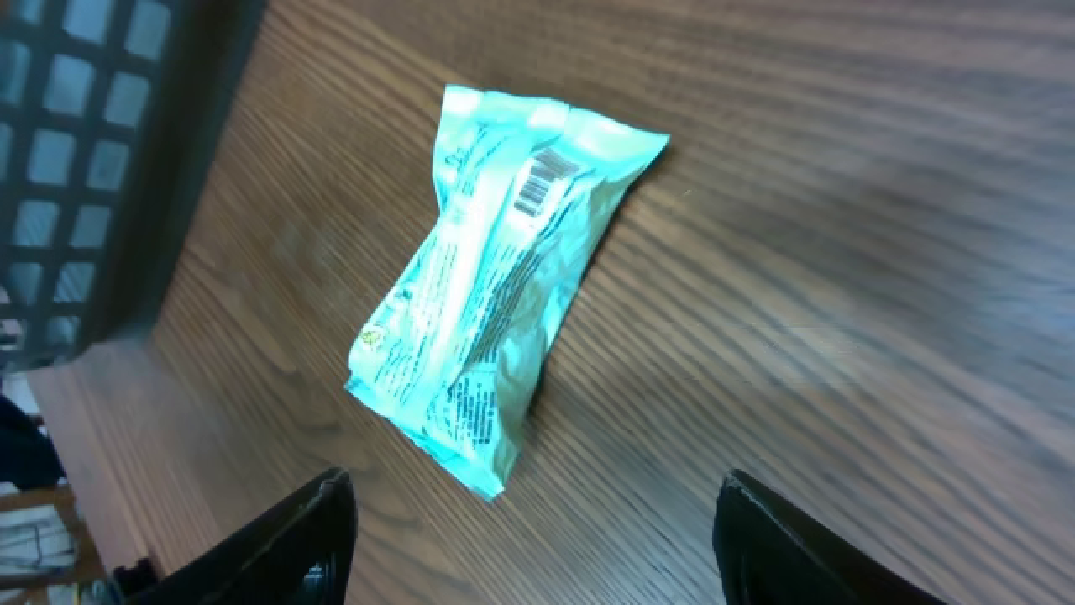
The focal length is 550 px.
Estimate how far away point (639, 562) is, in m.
0.175
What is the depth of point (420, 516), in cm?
22.7
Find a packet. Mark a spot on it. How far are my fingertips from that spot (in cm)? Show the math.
Where the fingertips would meet: pixel (531, 500), depth ≈ 9.5 cm
Packet: pixel (540, 162), depth ≈ 16.2 cm
Ahead = object depth − fingertip depth = 16.2 − 9.5 = 6.7 cm
Right of the fingertips ≈ 0.2 cm
Down from the fingertips ≈ -7.6 cm
Total distance = √(ahead² + right² + down²) = √(6.7² + 0.2² + (-7.6)²) = 10.1 cm
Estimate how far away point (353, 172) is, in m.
0.252
